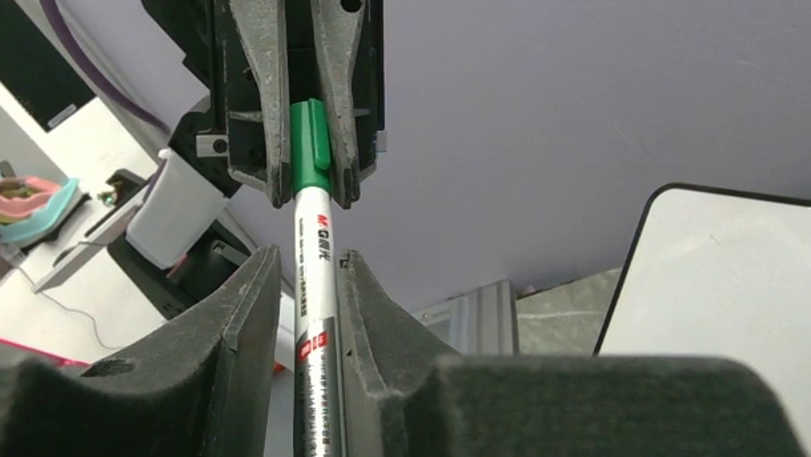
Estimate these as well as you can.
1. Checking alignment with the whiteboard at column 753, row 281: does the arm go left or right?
right
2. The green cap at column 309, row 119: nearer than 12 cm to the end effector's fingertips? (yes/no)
yes
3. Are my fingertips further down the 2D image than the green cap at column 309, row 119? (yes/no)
yes
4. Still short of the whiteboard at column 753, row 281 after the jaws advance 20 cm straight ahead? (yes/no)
no
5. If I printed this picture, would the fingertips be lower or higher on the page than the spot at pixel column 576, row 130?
lower
